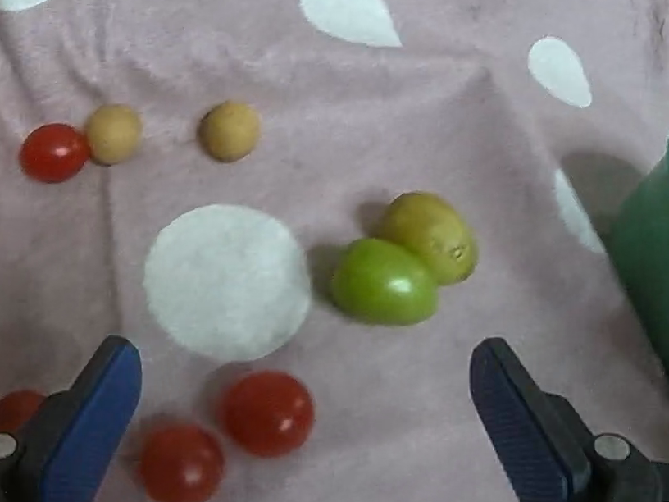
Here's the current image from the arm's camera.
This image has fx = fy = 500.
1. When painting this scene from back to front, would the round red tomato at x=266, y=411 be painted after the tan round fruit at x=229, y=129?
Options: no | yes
yes
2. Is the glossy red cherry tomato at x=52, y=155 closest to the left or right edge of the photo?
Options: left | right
left
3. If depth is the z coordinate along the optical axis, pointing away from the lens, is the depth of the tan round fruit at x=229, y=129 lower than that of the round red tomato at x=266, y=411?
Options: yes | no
no
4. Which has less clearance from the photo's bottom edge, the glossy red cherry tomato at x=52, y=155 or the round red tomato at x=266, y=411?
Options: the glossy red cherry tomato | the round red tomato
the round red tomato
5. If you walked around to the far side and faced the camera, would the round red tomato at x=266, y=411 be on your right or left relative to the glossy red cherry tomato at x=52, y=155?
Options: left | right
left
